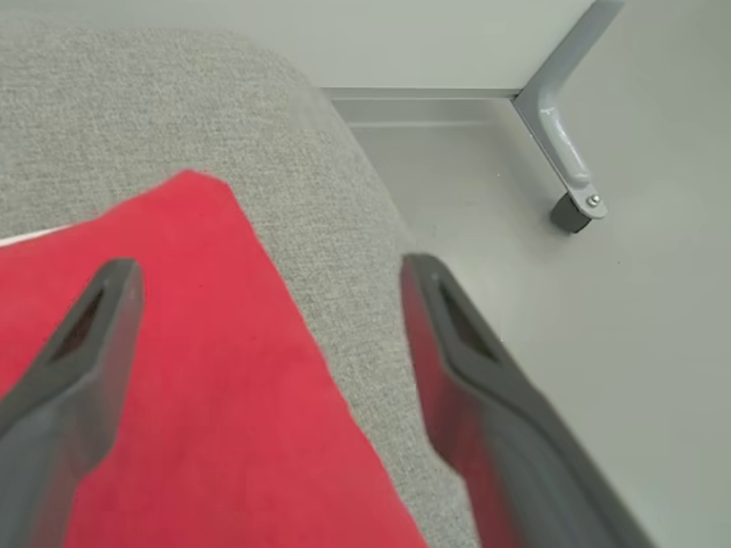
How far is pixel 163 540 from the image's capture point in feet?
0.472

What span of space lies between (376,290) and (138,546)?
0.141 m

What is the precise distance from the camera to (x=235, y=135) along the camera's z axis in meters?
0.277

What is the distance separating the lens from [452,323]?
0.320 ft

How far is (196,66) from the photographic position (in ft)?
0.977

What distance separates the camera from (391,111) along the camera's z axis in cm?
85.6

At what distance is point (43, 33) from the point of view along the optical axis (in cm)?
26.4

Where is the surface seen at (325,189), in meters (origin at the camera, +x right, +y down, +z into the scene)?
(-0.018, -0.036, 0.281)

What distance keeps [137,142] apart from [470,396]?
0.203 m

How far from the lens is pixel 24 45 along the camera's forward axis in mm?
252

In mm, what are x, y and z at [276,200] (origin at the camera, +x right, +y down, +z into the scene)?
(-36, -30, 263)

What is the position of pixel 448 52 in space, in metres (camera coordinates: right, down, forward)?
(0.100, -0.273, 0.814)

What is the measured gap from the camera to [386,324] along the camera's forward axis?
0.832ft

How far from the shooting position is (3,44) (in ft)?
0.814
